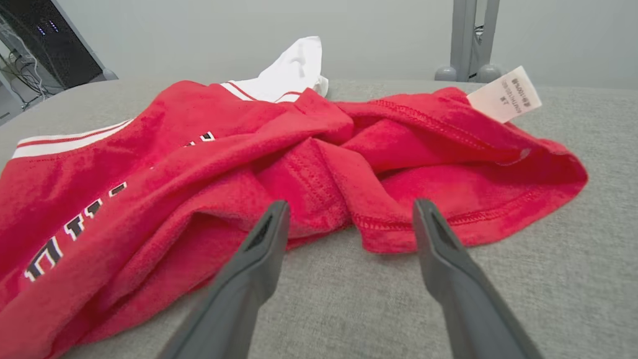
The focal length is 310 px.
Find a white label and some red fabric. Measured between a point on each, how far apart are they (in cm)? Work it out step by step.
White label: pixel (505, 98), depth ≈ 16.6 cm
Red fabric: pixel (340, 157), depth ≈ 14.7 cm
Difference in the image plane ≈ 9.5 cm
Depth difference = 16.6 - 14.7 = 1.9 cm
Straight-line distance = √(difference in the image plane² + depth difference²) = √(9.5² + 1.9²) = 9.7 cm
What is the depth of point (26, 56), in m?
1.133
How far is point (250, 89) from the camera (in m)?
0.301
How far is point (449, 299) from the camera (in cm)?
7.2
